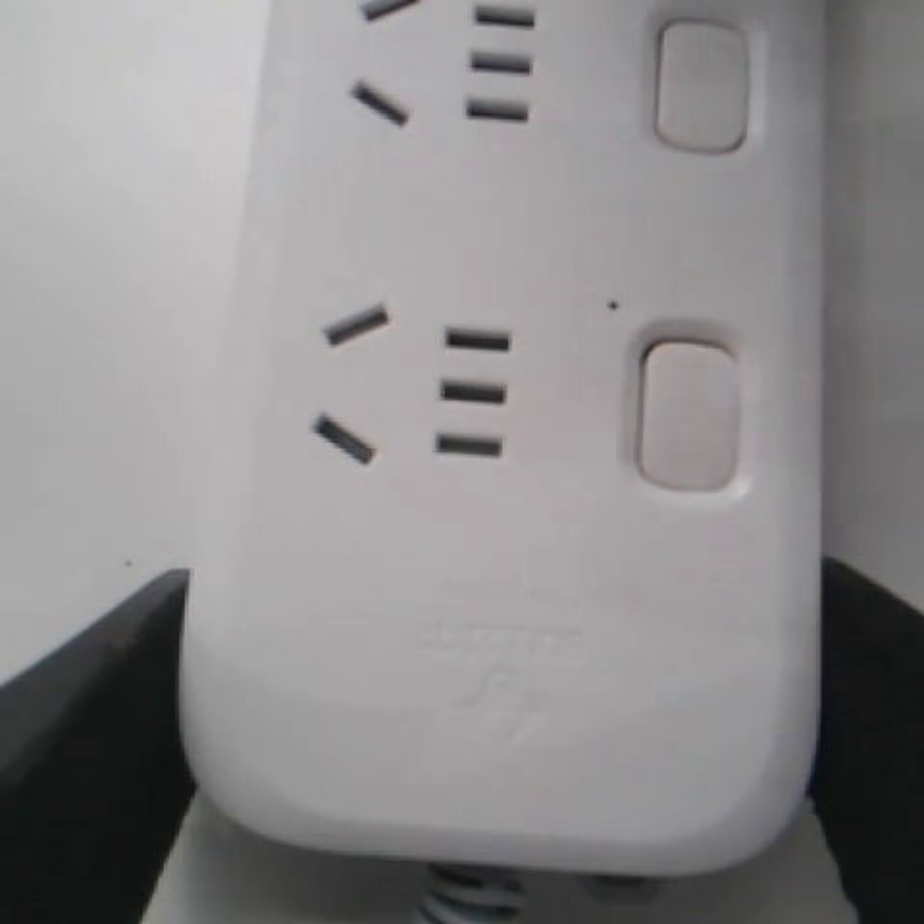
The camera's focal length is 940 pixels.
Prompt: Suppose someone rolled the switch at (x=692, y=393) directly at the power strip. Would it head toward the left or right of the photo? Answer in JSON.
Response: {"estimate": "left"}

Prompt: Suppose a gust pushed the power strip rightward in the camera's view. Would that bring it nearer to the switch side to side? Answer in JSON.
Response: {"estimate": "yes"}

